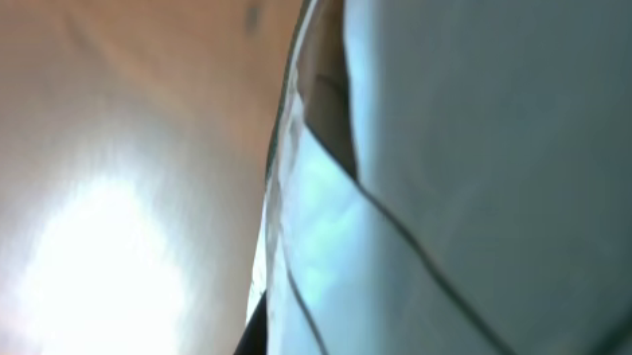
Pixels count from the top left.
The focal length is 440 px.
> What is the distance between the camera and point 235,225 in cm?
28.4 centimetres.
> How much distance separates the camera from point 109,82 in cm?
26.5 centimetres.
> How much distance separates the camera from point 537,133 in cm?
5.1 centimetres.
